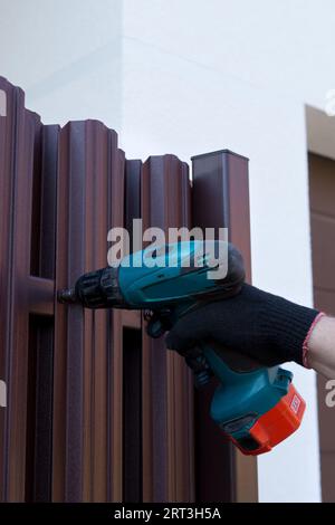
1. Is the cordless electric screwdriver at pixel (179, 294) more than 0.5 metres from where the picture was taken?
yep
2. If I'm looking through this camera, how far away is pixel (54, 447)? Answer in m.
1.33 metres
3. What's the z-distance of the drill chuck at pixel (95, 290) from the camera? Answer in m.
1.30 metres
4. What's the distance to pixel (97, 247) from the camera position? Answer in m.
1.40 metres
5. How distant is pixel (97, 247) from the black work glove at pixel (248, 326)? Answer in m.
0.22 metres
